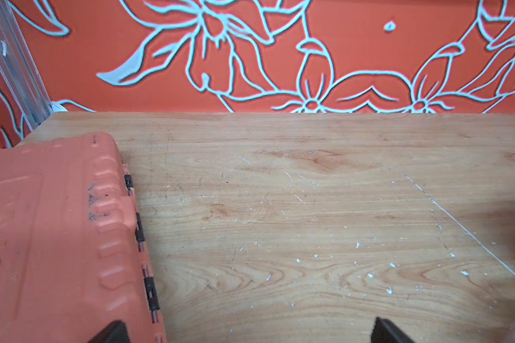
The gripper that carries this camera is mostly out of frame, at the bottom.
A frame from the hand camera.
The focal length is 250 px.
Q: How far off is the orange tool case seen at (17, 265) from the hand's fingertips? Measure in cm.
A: 15.1 cm.
